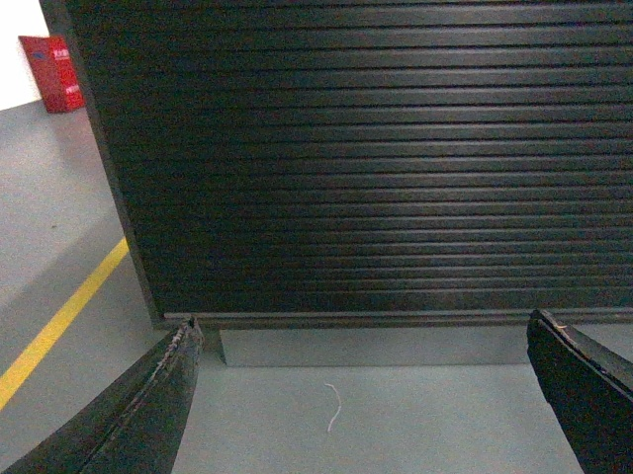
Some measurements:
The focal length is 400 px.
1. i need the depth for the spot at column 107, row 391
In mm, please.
~76 millimeters
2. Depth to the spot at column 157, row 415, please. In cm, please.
~8 centimeters
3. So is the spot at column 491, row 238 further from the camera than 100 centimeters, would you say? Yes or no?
No
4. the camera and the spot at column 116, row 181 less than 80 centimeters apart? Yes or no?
Yes
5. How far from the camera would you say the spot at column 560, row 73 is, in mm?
~482 millimeters
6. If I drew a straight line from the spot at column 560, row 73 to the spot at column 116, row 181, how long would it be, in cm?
~59 centimeters
